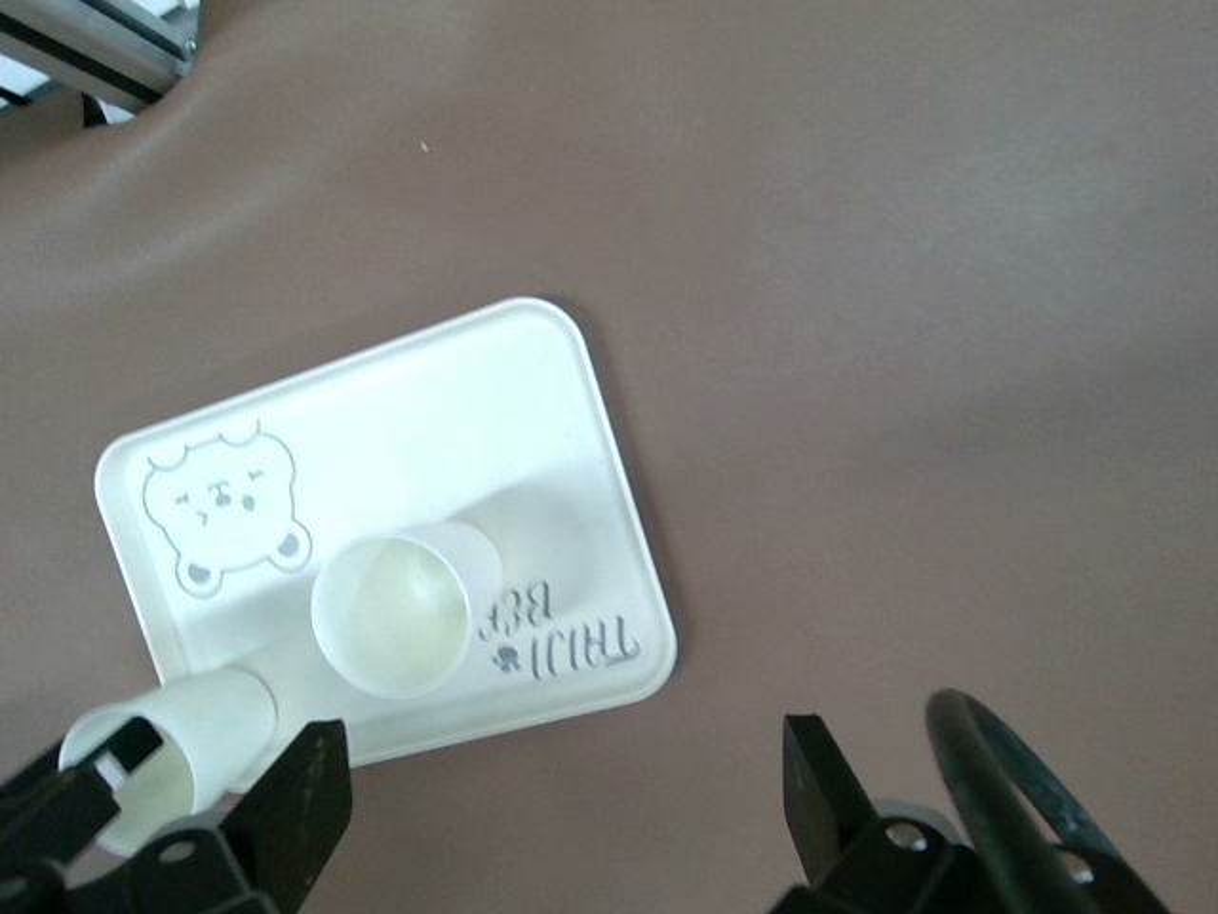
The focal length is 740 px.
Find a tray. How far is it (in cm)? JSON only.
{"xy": [471, 419], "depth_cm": 40.1}
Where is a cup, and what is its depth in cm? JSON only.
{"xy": [400, 595], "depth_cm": 38.7}
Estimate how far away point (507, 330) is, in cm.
39.2
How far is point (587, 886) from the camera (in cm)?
42.0
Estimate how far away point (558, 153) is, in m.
0.38
